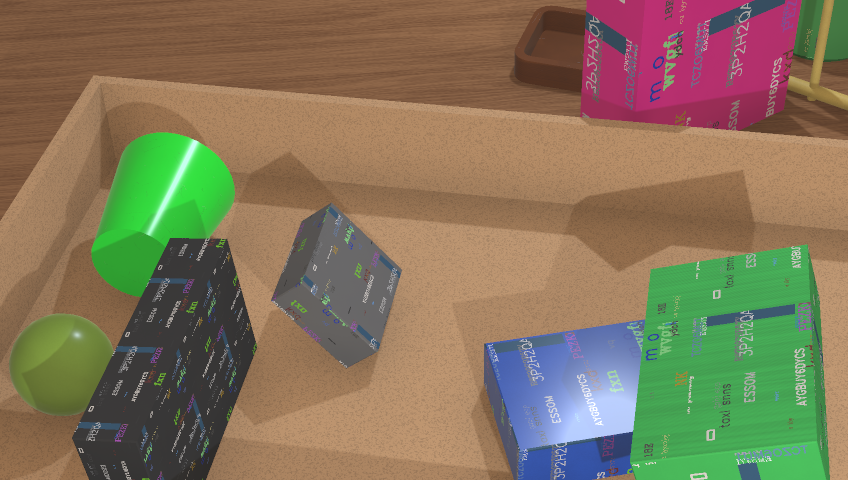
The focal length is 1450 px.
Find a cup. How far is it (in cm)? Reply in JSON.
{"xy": [158, 206], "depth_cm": 95.5}
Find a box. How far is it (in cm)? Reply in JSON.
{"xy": [732, 372], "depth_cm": 78.5}
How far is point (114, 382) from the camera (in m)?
0.805
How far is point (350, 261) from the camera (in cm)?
94.4
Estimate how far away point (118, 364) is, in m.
0.816
